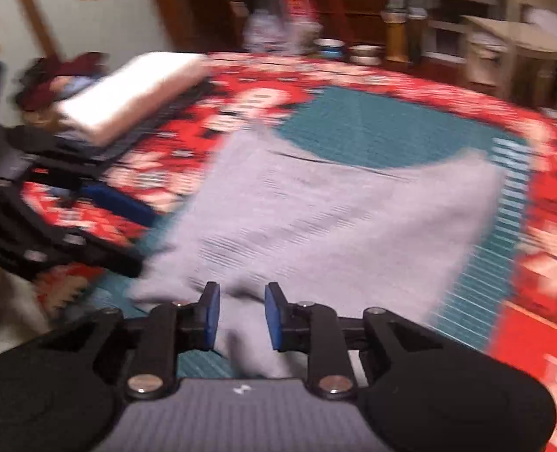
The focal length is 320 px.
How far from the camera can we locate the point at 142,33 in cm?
151.5

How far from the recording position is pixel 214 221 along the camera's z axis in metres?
0.282

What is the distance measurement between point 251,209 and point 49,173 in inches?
6.72

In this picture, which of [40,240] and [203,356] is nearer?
[40,240]

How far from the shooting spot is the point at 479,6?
47.85 inches

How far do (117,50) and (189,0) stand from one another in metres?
1.429

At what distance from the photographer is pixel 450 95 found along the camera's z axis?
385 millimetres

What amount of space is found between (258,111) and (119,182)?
205 mm

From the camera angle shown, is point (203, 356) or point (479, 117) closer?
point (203, 356)

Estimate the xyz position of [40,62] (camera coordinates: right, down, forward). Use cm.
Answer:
(-103.0, -72.4, 100.3)

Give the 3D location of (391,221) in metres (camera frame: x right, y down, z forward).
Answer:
(0.089, -0.003, 0.242)

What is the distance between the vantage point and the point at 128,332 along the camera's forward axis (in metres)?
0.080

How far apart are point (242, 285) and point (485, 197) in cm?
21.3

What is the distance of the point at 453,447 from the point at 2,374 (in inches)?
3.31

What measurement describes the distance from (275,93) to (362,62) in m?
1.463

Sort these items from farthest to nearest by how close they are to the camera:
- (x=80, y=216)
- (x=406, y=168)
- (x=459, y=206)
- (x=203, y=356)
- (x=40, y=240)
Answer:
1. (x=80, y=216)
2. (x=406, y=168)
3. (x=459, y=206)
4. (x=203, y=356)
5. (x=40, y=240)

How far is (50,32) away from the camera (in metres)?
1.085

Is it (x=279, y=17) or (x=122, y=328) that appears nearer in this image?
(x=122, y=328)

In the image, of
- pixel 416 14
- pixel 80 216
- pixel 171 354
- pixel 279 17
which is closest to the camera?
pixel 171 354

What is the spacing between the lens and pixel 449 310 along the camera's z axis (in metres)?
0.196

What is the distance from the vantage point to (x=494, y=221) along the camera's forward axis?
235 millimetres

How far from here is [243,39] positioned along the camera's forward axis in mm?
2042

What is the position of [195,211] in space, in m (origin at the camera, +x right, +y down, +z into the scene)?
(-0.077, -0.013, 0.295)
